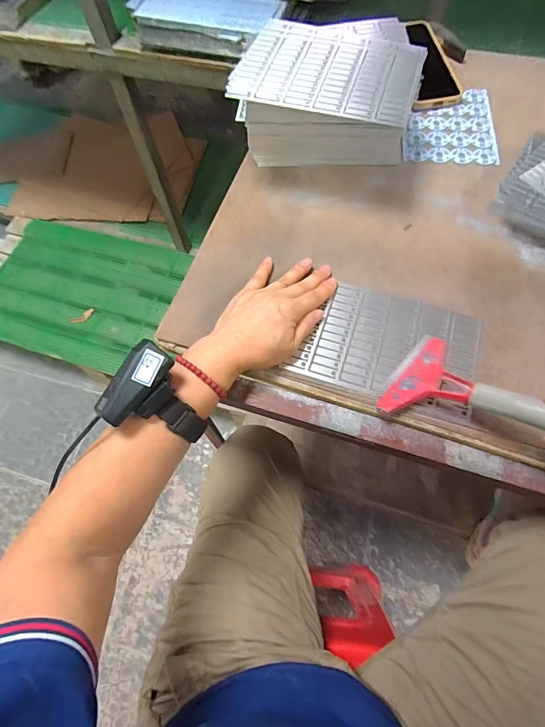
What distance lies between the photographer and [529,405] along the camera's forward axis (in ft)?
0.962

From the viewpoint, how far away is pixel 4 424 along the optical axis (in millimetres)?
1213

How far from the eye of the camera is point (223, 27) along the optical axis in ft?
2.166

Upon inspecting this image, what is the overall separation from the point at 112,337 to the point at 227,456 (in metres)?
0.764

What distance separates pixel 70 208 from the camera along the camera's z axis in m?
1.528

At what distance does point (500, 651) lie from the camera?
353mm

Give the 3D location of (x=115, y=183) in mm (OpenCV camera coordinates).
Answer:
(-691, -792, 1612)

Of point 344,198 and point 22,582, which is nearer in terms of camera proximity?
point 22,582

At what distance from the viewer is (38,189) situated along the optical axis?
4.962 feet

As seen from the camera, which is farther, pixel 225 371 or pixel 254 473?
pixel 254 473

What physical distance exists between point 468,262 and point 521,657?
39.8cm

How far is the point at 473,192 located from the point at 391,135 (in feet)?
0.419

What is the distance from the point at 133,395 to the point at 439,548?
0.983 m

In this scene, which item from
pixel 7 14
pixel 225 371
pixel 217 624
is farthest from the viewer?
pixel 7 14

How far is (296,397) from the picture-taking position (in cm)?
38.2

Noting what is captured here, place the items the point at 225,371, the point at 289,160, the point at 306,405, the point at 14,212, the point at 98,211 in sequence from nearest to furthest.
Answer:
the point at 225,371
the point at 306,405
the point at 289,160
the point at 14,212
the point at 98,211

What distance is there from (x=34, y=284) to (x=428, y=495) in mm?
1300

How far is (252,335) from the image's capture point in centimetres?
35.0

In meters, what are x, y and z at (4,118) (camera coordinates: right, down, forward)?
(-1.145, -1.047, 1.570)

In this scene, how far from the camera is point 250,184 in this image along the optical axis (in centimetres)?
48.6

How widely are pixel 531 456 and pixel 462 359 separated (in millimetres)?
108

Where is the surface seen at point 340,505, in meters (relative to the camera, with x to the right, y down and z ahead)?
(0.188, 0.395, 1.019)

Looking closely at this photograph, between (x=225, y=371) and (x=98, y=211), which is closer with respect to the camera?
(x=225, y=371)
